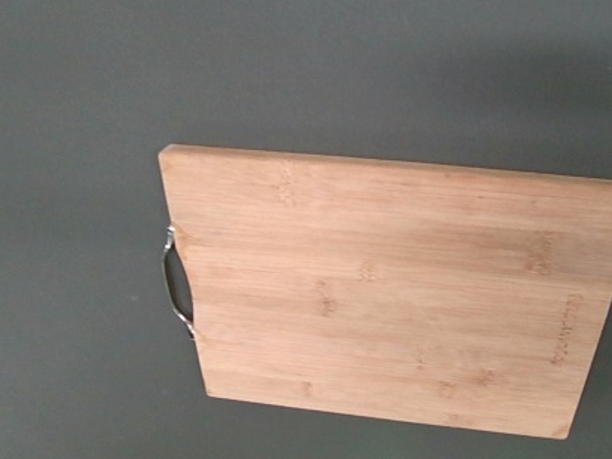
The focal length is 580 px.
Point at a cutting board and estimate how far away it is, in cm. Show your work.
Position in the image: (434, 294)
Opposite edges: (186, 272), (606, 311)
Size in pixels = sqrt((606 - 186)^2 + (311 - 272)^2) = 422 px
Actual size: about 32.4 cm
Depth = focal length * actual size / size in pixels = 580 * 32.4 / 422 = 44.5 cm
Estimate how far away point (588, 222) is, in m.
0.387
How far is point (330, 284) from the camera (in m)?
0.444
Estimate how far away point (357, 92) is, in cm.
37.3
